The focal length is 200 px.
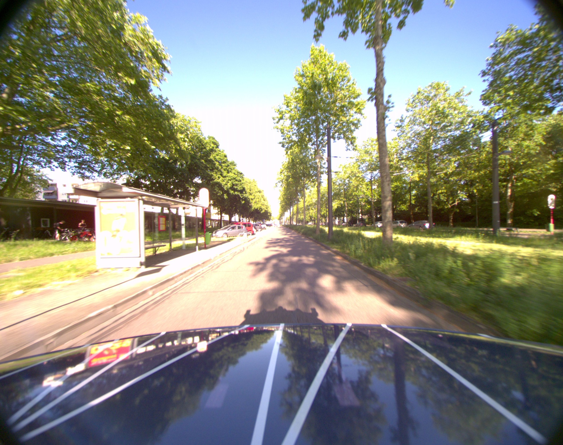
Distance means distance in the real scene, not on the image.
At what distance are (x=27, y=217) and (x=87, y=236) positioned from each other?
978 centimetres

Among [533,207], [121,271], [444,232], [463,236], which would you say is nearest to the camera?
[121,271]

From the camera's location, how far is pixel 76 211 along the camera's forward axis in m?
23.3

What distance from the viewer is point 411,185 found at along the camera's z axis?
37.1 metres

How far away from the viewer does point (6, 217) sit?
17.9 m

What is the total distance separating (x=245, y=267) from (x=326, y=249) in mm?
5237

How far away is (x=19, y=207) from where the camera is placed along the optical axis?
58.8 ft

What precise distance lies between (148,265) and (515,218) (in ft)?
131

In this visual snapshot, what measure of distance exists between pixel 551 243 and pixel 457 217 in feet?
112

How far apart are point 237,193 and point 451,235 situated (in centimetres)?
2706

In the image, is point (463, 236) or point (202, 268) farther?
point (463, 236)

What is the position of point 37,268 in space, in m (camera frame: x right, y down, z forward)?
(-8.84, 1.58, 7.11)

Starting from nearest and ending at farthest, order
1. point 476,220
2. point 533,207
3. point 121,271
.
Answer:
point 121,271 → point 533,207 → point 476,220

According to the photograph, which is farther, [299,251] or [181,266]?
[299,251]

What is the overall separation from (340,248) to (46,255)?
14.1 meters

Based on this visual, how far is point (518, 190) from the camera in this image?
20946 millimetres

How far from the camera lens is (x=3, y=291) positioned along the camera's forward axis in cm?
435

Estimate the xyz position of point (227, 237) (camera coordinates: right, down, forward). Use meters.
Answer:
(-5.71, 1.33, 20.29)

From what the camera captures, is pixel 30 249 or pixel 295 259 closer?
pixel 295 259

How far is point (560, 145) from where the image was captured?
73.1 ft

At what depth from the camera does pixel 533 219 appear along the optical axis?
978 inches

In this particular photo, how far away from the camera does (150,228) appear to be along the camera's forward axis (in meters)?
8.94

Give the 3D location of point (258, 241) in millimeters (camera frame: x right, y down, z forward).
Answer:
(-2302, 1614, 19155)
